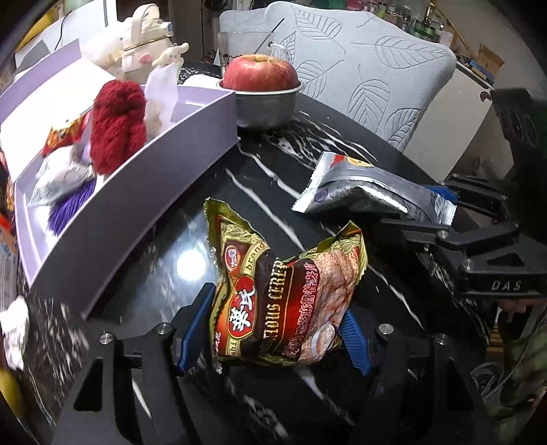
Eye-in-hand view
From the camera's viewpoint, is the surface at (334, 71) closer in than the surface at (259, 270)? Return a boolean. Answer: False
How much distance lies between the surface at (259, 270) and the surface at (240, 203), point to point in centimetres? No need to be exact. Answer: They're about 10 cm apart.
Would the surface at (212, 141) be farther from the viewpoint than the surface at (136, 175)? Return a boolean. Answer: True
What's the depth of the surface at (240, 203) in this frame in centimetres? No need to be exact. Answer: The camera is 17 cm from the surface at (240, 203).
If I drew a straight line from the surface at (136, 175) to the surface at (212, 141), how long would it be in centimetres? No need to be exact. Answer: That's roughly 8 cm.
